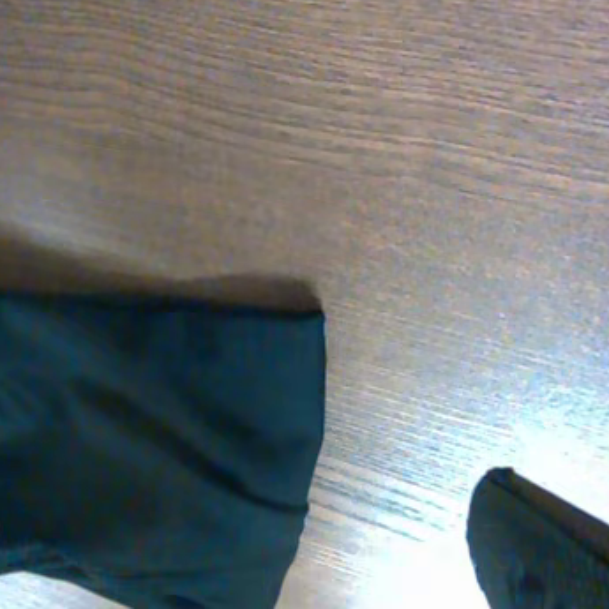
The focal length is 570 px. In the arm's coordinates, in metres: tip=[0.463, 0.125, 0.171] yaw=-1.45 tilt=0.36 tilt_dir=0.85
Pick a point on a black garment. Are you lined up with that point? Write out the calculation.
Black garment: pixel (124, 412)
Going straight down, the gripper lands at: (322, 305)
Error right in the image ≈ -0.089 m
Error up in the image ≈ -0.053 m
Image right, in the arm's axes = (cos(yaw), sin(yaw)) = (cos(-1.45), sin(-1.45)) = (0.121, -0.993)
Image up, in the arm's axes = (-sin(yaw), cos(yaw)) = (0.993, 0.121)
Move = error right × image right + error up × image up = -0.089 × (0.121, -0.993) + (-0.053) × (0.993, 0.121) = (-0.063, 0.082) m
New position = tip + move = (0.463, 0.125) + (-0.063, 0.082) = (0.400, 0.207) m
Distance to move = √((-0.063)² + 0.082²) = 0.103 m
Lined up (within 0.02 m)? 0.103 ≥ 0.02, so no
